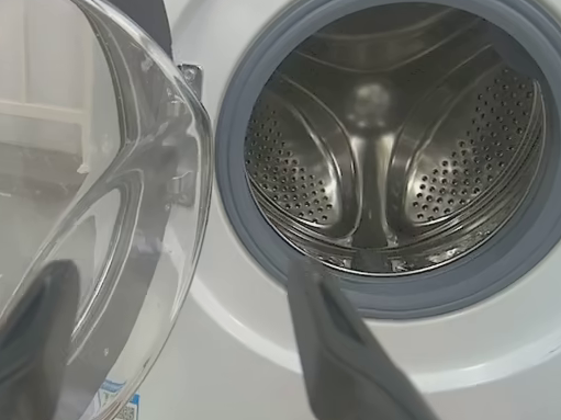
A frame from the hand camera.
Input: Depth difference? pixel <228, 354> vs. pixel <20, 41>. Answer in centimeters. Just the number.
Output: 34.7
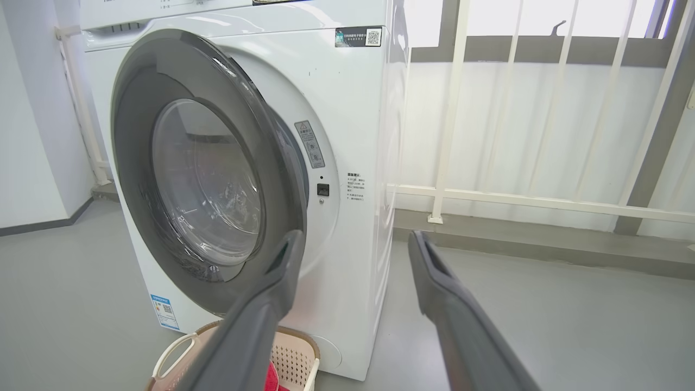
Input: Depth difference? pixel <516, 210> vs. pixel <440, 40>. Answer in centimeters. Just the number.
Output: 19.3
